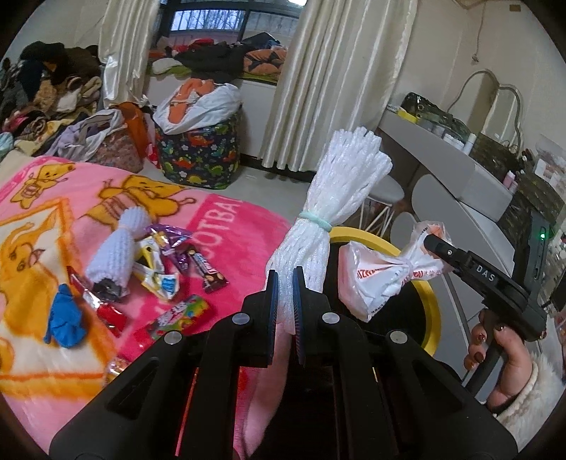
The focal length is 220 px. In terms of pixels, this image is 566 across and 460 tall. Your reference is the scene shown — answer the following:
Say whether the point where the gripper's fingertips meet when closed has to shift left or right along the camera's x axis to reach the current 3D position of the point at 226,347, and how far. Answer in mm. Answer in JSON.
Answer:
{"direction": "left", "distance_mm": 18}

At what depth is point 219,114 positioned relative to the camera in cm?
97.2

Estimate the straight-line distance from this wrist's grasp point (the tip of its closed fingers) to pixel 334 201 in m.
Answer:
0.070

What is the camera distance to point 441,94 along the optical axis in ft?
3.434

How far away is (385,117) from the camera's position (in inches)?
46.36

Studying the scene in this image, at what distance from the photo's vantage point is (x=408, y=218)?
81.8 centimetres

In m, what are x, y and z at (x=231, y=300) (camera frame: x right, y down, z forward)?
(-0.065, 0.095, 0.261)

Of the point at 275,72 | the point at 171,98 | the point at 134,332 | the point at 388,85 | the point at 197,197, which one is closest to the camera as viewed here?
the point at 134,332

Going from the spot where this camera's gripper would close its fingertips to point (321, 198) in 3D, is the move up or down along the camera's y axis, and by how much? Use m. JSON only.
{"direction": "up", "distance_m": 0.054}

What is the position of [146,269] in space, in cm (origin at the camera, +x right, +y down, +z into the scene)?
(-16.7, 5.4, 22.7)

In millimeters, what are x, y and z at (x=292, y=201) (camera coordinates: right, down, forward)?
(66, -155, 1410)

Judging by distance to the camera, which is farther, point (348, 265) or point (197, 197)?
point (197, 197)

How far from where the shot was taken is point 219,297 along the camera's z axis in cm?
25.8

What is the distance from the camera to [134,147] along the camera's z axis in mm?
1168

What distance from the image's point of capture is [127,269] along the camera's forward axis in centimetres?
19.4

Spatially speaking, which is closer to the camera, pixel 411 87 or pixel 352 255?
pixel 352 255

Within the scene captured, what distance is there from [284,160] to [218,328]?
1.399m

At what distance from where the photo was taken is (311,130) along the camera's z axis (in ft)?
4.195

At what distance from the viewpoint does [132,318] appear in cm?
19.4

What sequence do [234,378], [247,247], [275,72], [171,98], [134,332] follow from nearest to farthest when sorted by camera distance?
1. [234,378]
2. [134,332]
3. [247,247]
4. [171,98]
5. [275,72]

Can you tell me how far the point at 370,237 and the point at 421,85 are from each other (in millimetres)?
1439

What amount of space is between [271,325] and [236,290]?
21.0 centimetres

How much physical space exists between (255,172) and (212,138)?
56.2 centimetres

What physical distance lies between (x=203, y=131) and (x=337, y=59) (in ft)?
2.873

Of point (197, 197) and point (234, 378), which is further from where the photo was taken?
point (197, 197)

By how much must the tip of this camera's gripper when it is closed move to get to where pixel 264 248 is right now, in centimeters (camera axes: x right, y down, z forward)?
(-2.9, 0.3, 21.5)

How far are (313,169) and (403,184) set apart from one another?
0.718 m
